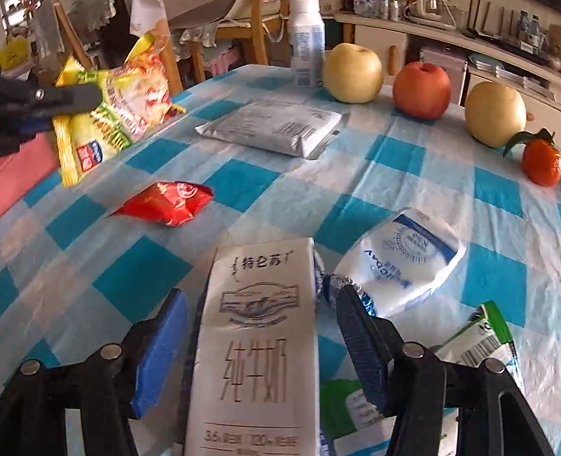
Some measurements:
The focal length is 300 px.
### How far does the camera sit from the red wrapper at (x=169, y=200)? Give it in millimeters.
Looks like 206 millimeters.

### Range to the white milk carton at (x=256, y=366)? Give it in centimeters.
The depth is 11.3 centimeters.

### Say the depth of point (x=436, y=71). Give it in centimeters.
Its depth is about 28.1 centimeters.

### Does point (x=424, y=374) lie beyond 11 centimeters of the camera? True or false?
false

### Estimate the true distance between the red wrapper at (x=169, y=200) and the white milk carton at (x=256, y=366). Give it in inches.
About 5.5 inches.

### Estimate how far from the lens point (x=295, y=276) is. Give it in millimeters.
Roughly 143 millimeters.

